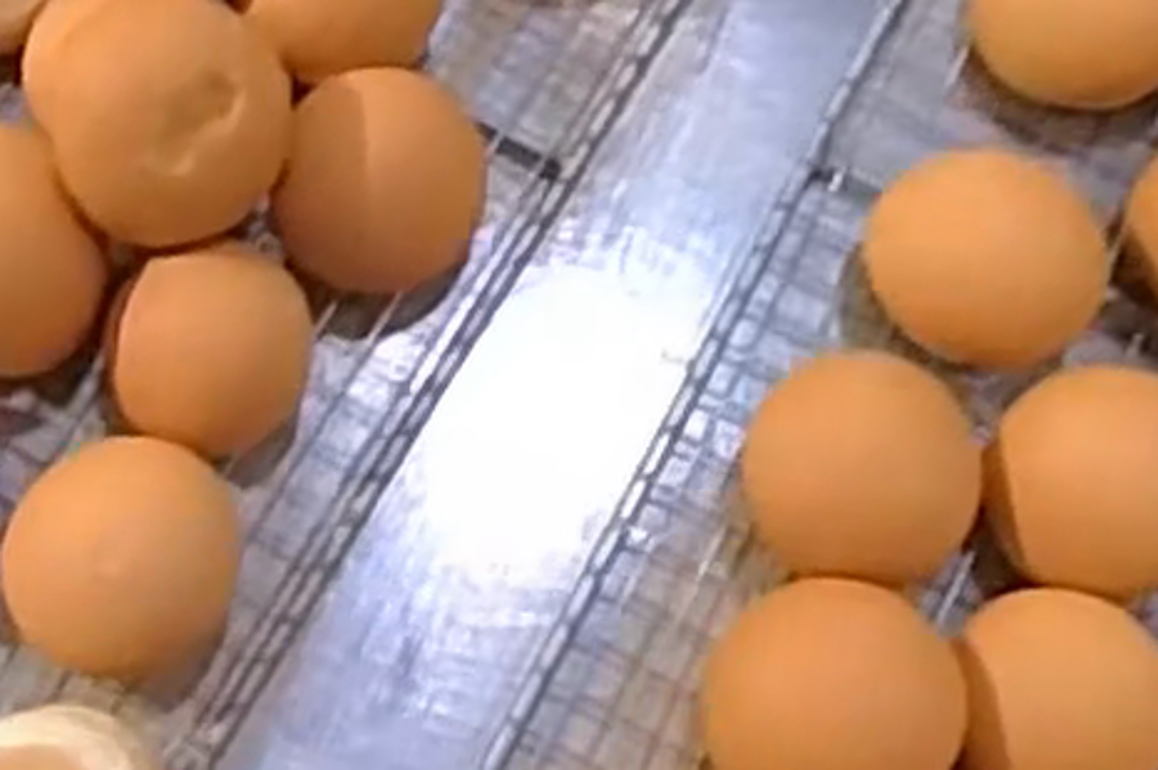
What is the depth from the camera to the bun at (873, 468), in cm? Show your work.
Edges: (737, 468), (983, 468)
Physical size across the line of sight ≈ 8.6 cm
Size in the image = 983 - 737 = 246 px
Focal length ≈ 1770 px
Depth = focal length × physical size / size in the image = 1770 × 8.6 / 246 = 61.9 cm
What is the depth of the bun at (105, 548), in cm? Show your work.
Edges: (125, 435), (125, 692)
Physical size across the line of sight ≈ 8.9 cm
Size in the image = 692 - 435 = 257 px
Depth = focal length × physical size / size in the image = 1770 × 8.9 / 257 = 61.3 cm
